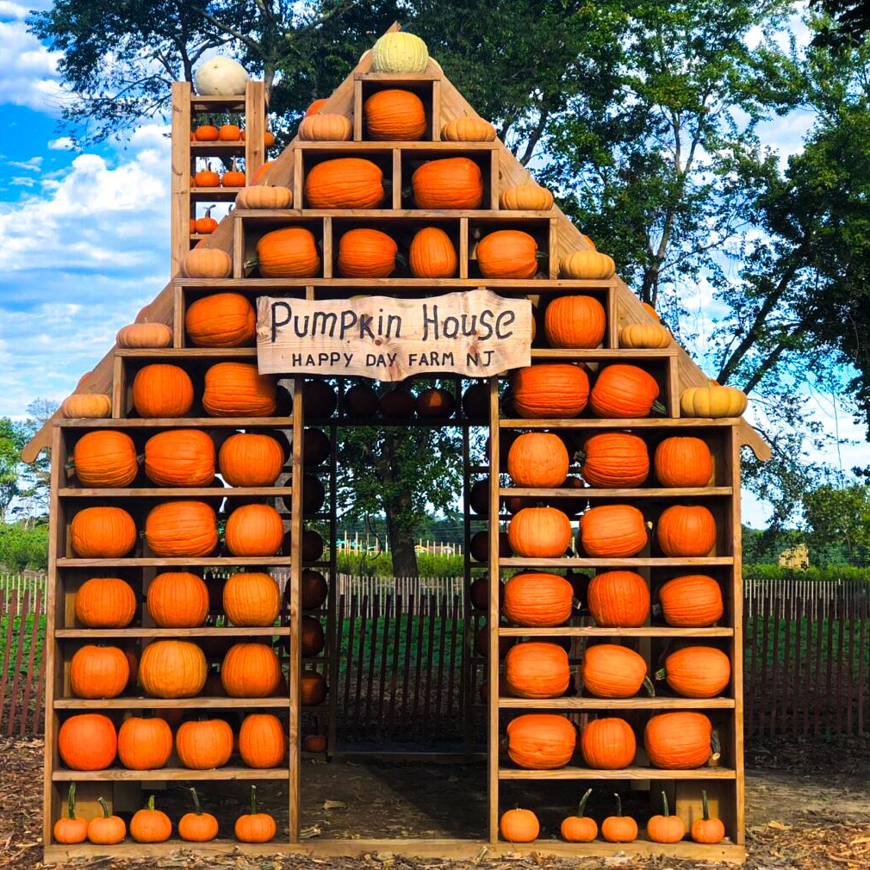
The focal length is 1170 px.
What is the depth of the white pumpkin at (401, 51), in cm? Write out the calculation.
Edges: (371, 51), (428, 51)
Physical size ≈ 38.7 cm
Apparent size = 428 - 371 = 57 px
Depth = focal length × physical size / apparent size = 1170 × 38.7 / 57 = 794.4 cm
